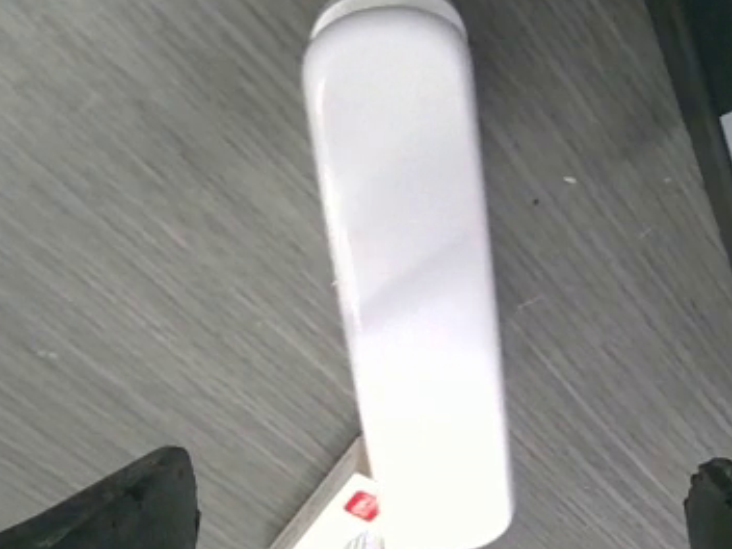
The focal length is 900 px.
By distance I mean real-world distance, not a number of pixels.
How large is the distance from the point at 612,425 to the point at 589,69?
96 mm

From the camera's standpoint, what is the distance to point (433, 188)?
0.15 meters

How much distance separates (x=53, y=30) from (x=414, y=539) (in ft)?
0.40

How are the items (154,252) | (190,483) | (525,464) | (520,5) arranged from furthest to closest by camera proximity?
(525,464)
(154,252)
(520,5)
(190,483)

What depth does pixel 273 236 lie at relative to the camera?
0.20 meters

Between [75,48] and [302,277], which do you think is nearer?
[75,48]

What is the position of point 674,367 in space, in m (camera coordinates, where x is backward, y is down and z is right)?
(-0.221, 0.023, 0.079)

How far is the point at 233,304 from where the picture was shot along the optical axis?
0.21 m

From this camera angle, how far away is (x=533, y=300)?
0.693ft

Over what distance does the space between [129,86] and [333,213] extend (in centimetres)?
5.9

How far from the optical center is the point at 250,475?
0.793 ft

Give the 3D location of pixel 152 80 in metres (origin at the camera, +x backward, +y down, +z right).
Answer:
(-0.186, -0.038, -0.041)

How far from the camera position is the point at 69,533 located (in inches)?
4.07

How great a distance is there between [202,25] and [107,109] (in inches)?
1.05

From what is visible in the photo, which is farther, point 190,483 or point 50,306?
point 50,306

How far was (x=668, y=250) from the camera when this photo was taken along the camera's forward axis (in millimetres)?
203

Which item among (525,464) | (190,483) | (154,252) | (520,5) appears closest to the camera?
(190,483)

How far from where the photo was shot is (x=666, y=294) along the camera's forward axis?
21.0 centimetres

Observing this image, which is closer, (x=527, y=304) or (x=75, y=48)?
(x=75, y=48)

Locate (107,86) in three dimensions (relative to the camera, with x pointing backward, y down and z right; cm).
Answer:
(-18.7, -3.7, -5.0)

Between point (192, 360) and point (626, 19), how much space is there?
0.12 meters

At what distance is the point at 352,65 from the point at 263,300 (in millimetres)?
80

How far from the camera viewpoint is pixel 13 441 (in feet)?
0.78
